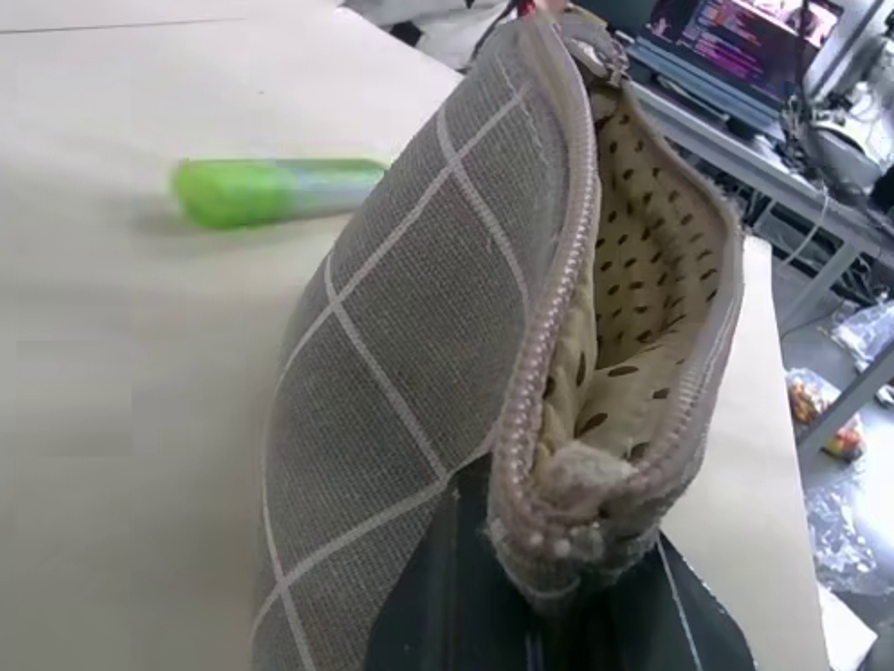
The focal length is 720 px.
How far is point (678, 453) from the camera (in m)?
0.066
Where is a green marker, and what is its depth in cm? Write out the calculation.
Position in the image: (269, 184)
Edges: (279, 159), (279, 222)
Apparent span = 222 - 159 = 63 px
Real span ≈ 2.4 cm
Distance = focal length · real span / apparent span = 720 · 2.4 / 63 = 27.4 cm
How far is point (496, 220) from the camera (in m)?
0.124
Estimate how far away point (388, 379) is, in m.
0.126
